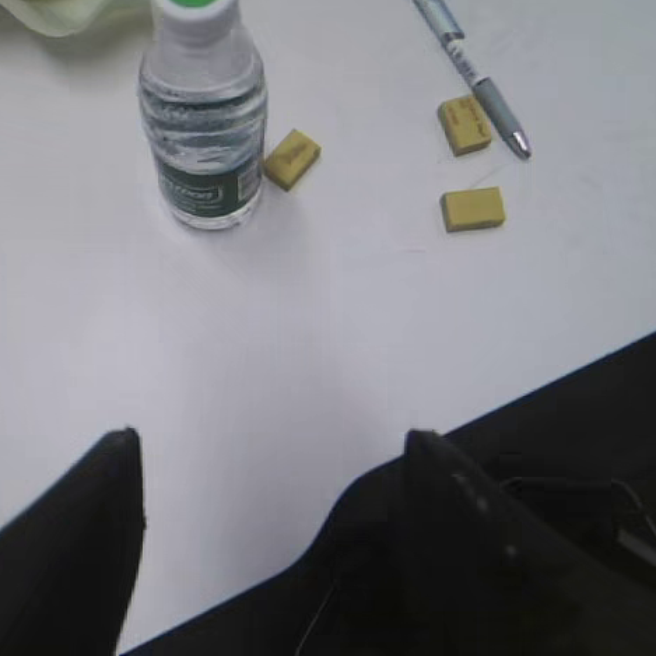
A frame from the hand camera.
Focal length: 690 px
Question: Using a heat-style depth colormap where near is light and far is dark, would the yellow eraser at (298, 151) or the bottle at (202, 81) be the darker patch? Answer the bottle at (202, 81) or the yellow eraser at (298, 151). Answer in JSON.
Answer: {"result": "the yellow eraser"}

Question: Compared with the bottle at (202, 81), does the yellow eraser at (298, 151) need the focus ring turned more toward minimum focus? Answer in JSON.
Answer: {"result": "no"}

